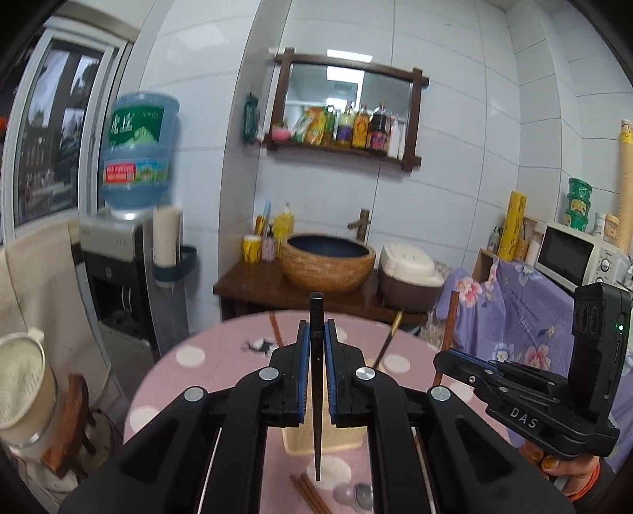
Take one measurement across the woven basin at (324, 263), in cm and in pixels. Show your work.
True size ≈ 34.5 cm
Opposite edges: (279, 256), (370, 271)
Size in the image = √((370 − 279)² + (271 − 256)²) = 92 px
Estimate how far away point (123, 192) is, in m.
0.546
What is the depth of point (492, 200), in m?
1.094
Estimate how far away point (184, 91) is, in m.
0.638
